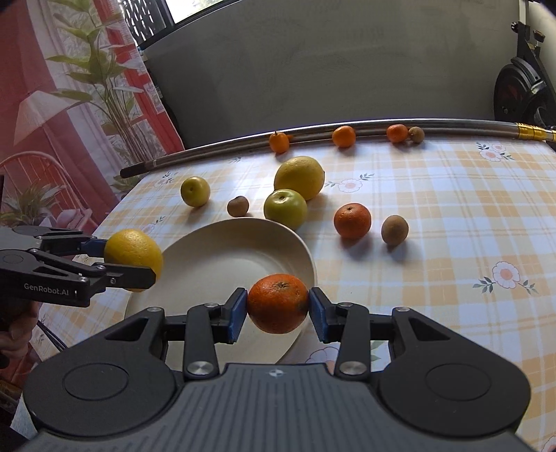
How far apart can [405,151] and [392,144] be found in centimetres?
3.0

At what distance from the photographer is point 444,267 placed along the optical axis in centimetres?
19.0

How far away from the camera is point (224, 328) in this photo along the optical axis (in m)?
0.09

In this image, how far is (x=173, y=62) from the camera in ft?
4.18

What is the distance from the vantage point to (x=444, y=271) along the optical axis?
18.8 cm

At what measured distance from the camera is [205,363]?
59mm

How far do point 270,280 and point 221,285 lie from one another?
0.463ft

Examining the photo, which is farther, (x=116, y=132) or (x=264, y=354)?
(x=116, y=132)

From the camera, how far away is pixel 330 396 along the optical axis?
46 millimetres

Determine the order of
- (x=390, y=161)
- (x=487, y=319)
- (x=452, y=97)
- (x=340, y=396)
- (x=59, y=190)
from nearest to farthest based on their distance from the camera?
(x=340, y=396)
(x=487, y=319)
(x=390, y=161)
(x=59, y=190)
(x=452, y=97)

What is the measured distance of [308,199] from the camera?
0.30 metres

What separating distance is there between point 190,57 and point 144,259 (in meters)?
1.55

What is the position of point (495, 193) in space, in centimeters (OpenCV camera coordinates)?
(25.9, -4.5, 22.3)

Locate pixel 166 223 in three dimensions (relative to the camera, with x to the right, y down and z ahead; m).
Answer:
(-0.172, -0.012, 0.379)

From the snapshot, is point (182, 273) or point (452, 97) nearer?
point (182, 273)

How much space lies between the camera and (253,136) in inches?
18.69

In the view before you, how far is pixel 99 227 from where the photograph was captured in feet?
1.50

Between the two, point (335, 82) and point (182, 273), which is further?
point (335, 82)

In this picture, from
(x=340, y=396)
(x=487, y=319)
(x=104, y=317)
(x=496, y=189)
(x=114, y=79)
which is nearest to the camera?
(x=340, y=396)

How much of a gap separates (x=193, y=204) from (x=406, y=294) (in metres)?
0.30

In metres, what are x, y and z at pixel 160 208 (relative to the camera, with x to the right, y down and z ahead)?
(-0.203, -0.039, 0.422)

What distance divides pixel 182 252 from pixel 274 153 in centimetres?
25.7

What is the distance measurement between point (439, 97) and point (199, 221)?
1.34m
